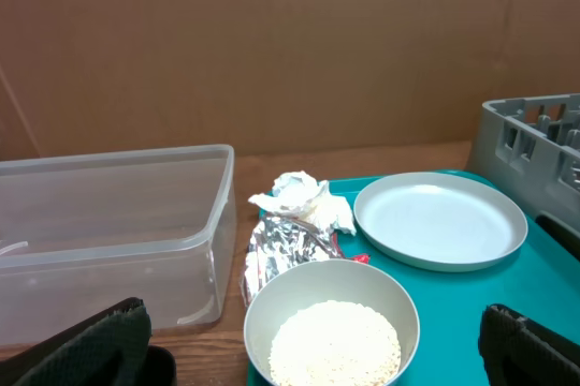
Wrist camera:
Tell me the sideways distance I'd have to cover to line up with the white plate @ [439, 220]. -> right by 14.6 cm
On which side, left or right, of the fingers is the foil wrapper @ [289, 242]? -> left
What is the distance between the camera and the foil wrapper @ [289, 242]? -> 32.5 cm
